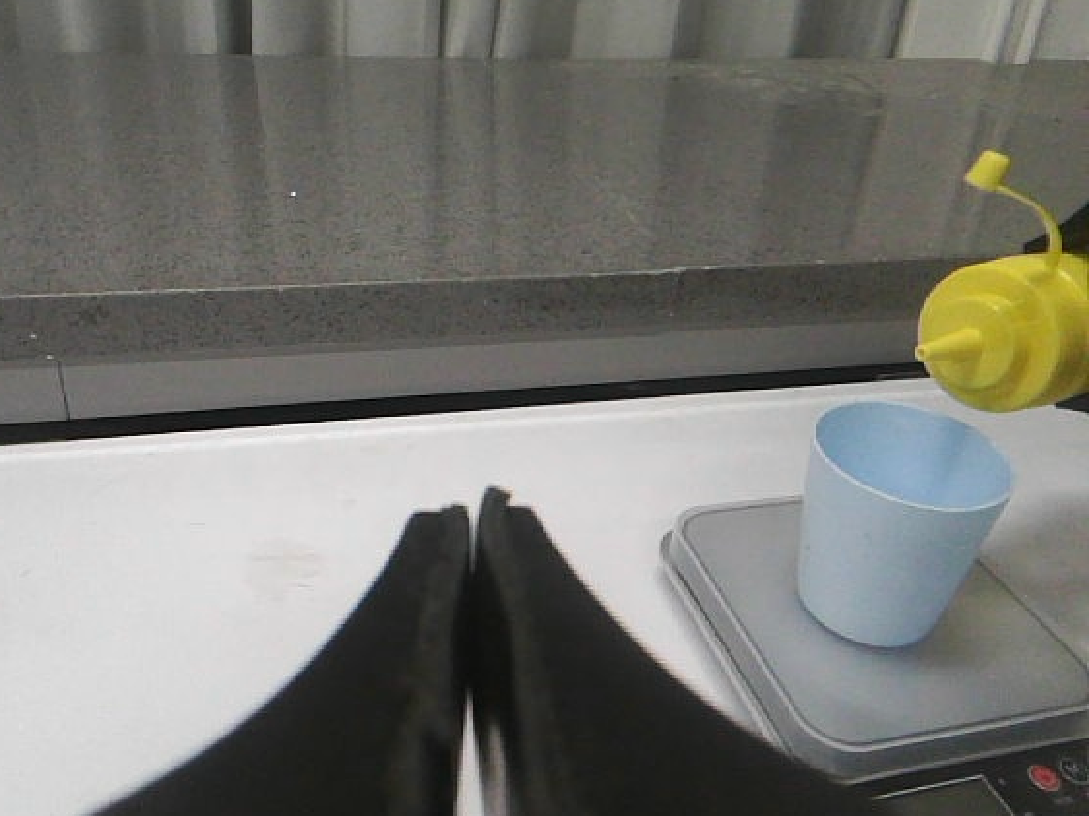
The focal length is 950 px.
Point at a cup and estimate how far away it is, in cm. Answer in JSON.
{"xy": [876, 518], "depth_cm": 36.3}
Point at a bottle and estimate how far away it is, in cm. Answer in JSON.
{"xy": [1004, 324], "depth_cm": 36.4}
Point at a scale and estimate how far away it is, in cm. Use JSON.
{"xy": [962, 727], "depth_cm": 36.5}
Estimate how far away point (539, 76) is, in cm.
104.9
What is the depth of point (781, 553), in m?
0.450
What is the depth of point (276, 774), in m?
0.064
